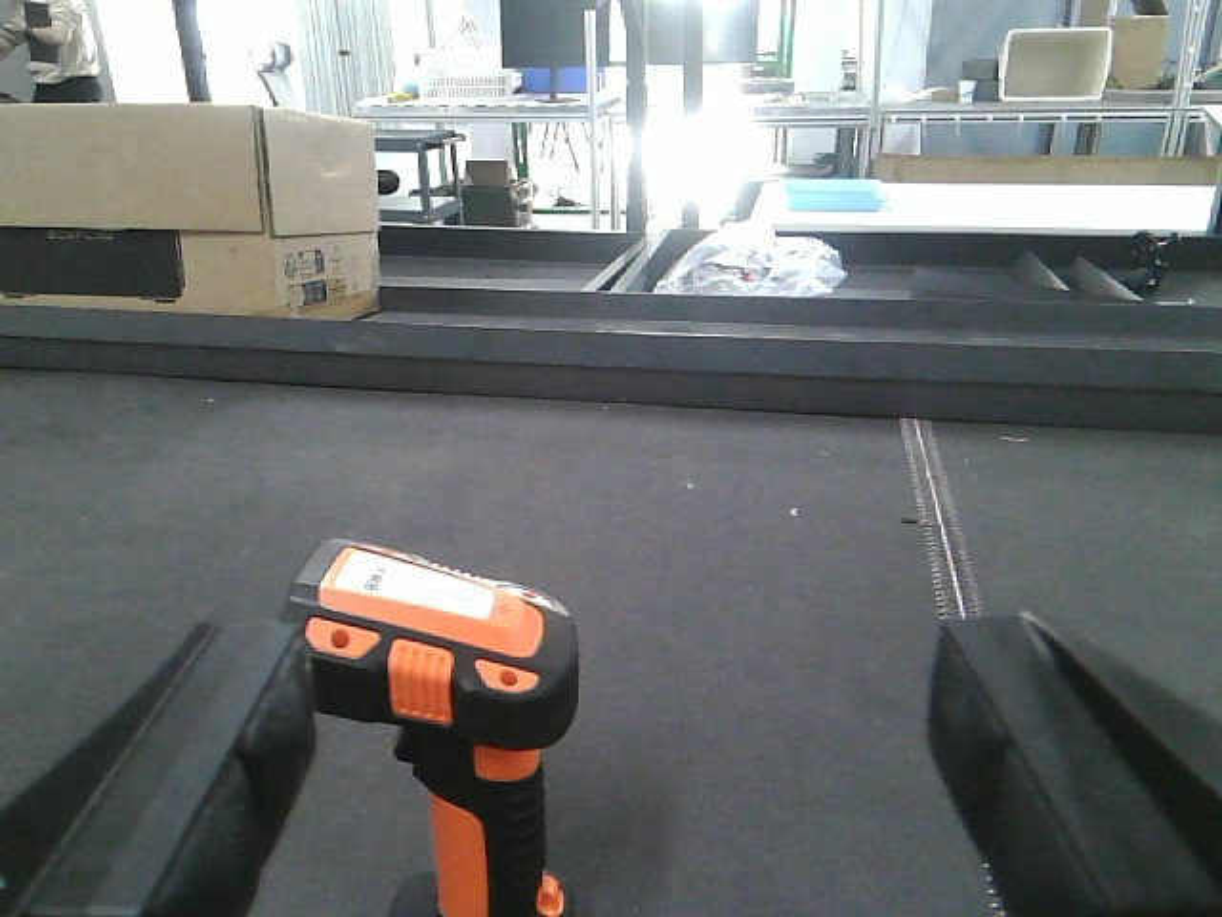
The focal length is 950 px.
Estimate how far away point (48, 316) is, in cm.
109.6
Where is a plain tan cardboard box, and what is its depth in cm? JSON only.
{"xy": [264, 191], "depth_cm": 102.3}
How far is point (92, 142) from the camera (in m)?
1.04
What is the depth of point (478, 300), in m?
1.26
